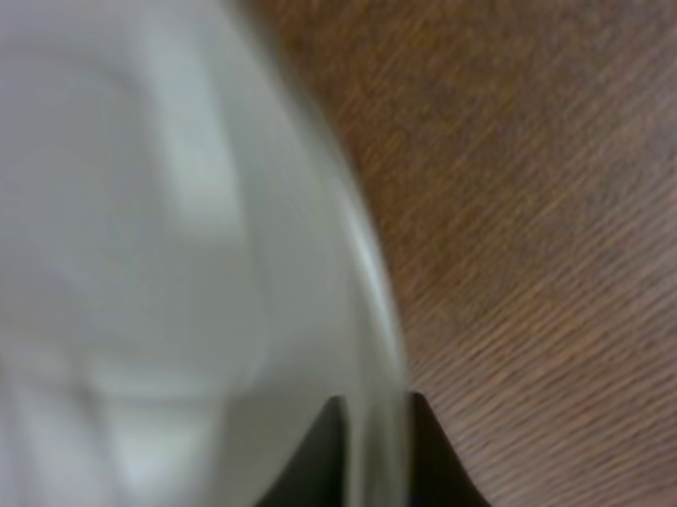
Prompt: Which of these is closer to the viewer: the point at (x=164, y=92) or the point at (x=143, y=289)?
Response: the point at (x=164, y=92)

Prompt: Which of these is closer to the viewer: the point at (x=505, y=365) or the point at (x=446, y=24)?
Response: the point at (x=446, y=24)

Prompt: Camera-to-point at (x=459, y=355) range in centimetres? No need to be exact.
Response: about 11 centimeters

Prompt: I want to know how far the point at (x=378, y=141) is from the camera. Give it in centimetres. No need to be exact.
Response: about 9 centimeters

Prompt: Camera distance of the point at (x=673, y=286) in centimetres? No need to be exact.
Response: about 9 centimeters

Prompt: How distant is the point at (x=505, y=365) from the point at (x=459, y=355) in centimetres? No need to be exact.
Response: about 1 centimeter

